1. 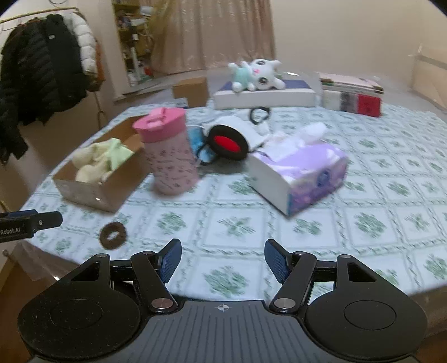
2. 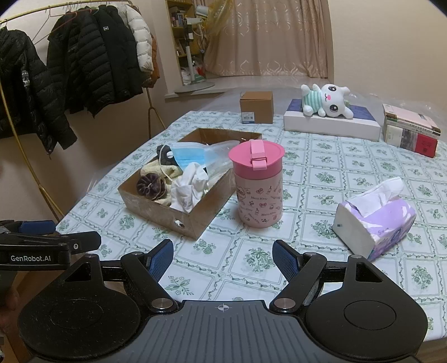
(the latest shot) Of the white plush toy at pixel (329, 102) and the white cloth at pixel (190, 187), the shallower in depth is the white cloth.
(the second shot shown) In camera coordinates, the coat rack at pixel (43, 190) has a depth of 84.5 cm.
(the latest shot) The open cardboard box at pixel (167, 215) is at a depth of 36.5 cm.
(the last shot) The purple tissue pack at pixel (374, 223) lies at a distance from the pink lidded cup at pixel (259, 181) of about 19.3 cm.
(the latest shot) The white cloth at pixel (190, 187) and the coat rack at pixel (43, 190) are 106.3 cm apart.
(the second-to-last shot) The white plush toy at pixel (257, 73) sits 61.4 cm from the camera.
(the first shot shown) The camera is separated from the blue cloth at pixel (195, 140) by 37.9 cm.
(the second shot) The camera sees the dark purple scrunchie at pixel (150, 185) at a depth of 42.0 cm.
